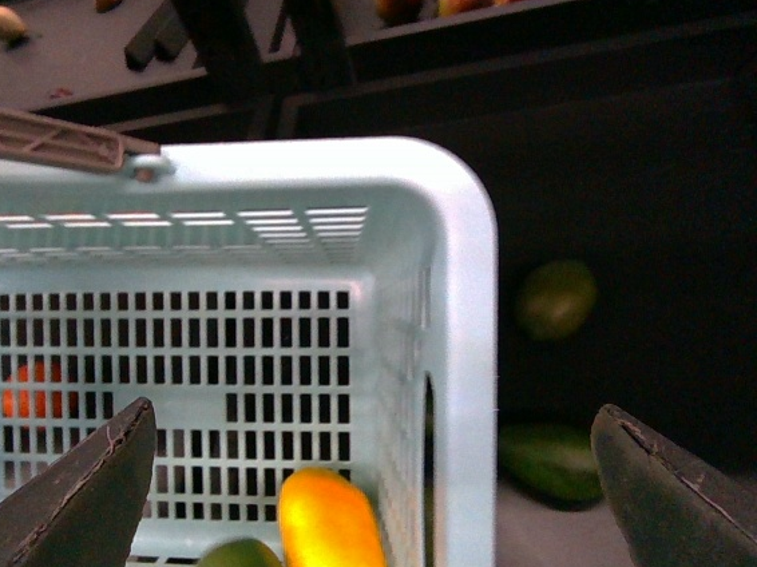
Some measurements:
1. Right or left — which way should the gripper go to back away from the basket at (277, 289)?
right
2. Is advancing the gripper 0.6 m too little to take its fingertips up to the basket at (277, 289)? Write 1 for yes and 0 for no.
0
